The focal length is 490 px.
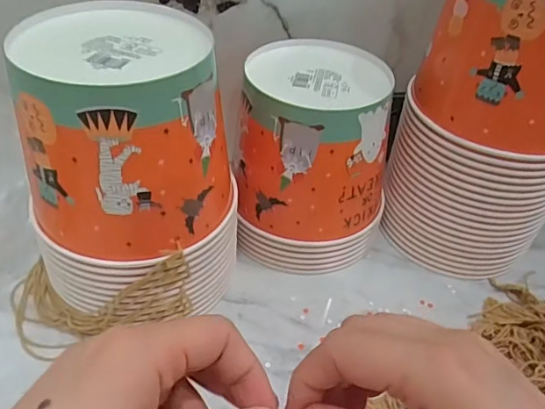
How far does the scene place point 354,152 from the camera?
0.407 m

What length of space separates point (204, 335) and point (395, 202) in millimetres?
341

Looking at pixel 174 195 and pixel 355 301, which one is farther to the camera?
pixel 355 301

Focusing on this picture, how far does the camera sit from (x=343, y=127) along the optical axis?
15.34 inches

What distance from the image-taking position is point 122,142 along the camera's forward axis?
0.998 ft

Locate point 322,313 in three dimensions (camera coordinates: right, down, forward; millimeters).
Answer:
(46, 99, 444)

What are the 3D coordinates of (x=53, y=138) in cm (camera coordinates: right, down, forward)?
(-13.4, -4.1, 30.7)

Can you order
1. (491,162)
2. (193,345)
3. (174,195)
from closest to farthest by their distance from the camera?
(193,345)
(174,195)
(491,162)

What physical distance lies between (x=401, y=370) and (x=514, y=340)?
0.917 feet

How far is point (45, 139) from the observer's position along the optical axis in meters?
0.310

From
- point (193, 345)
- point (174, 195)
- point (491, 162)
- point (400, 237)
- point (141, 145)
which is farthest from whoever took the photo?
point (400, 237)

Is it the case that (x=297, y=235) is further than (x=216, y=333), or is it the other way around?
(x=297, y=235)

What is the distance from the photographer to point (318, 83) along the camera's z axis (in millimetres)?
430

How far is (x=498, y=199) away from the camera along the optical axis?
417 mm

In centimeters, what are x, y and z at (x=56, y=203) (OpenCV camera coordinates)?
(-14.7, -0.1, 34.1)

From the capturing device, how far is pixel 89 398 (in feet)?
0.509

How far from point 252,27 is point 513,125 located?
269mm

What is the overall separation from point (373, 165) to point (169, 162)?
19.1cm

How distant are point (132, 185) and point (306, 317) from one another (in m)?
0.204

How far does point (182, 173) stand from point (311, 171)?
0.119 metres

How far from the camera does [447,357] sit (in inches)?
7.16

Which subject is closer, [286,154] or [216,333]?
[216,333]

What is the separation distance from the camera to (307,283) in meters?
0.474
